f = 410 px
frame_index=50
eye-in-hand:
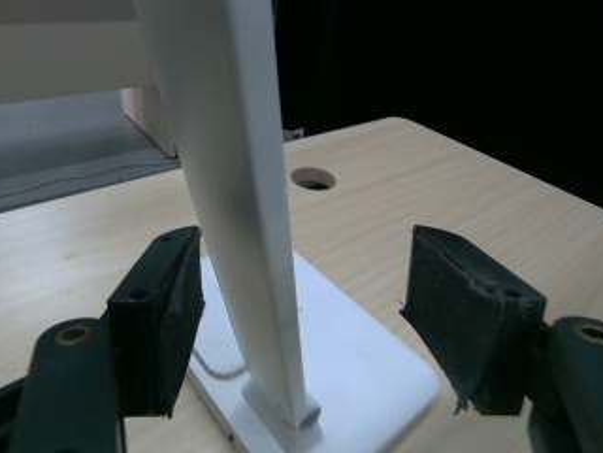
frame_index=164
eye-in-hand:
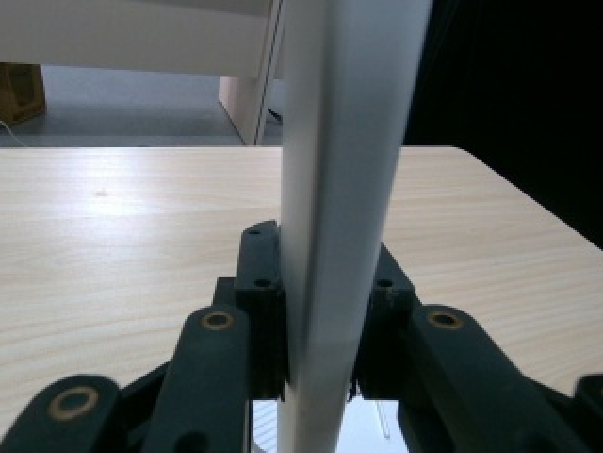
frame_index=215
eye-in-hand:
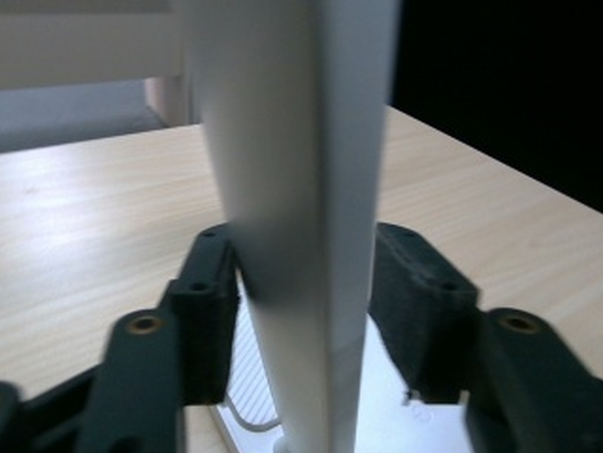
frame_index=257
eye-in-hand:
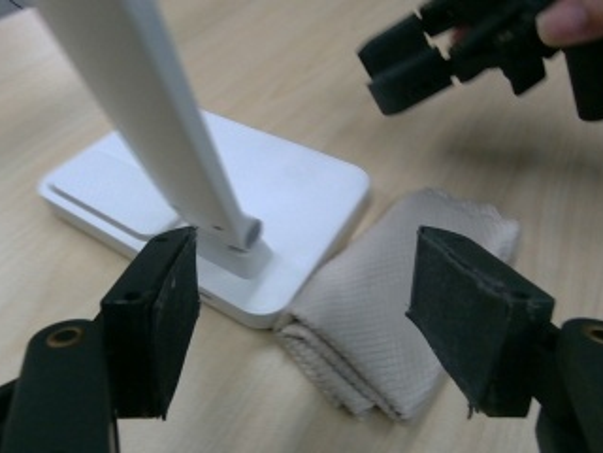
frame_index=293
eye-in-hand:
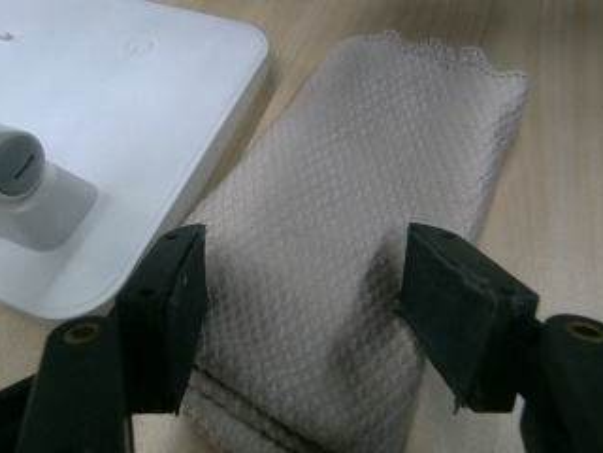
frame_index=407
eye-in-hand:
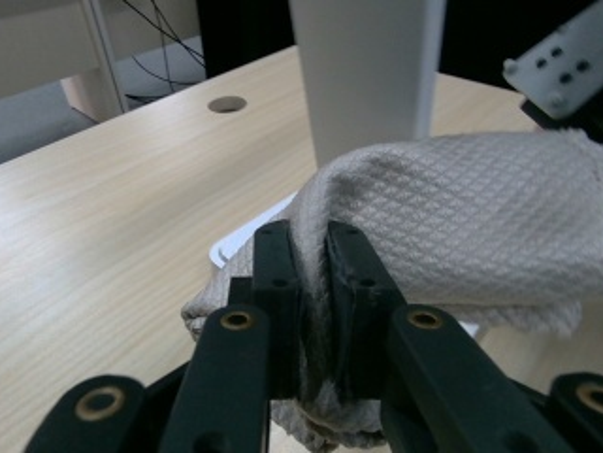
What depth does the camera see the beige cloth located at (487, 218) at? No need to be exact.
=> 12 cm
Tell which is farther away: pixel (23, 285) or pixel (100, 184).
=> pixel (100, 184)
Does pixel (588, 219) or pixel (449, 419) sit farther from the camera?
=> pixel (588, 219)
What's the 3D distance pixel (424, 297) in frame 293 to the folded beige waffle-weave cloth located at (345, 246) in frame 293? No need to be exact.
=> 3 cm
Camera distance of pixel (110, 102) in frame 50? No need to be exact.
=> 211 cm
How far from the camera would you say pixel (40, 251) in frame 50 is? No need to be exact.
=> 31 cm
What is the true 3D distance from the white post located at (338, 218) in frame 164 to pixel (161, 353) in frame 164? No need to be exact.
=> 23 cm
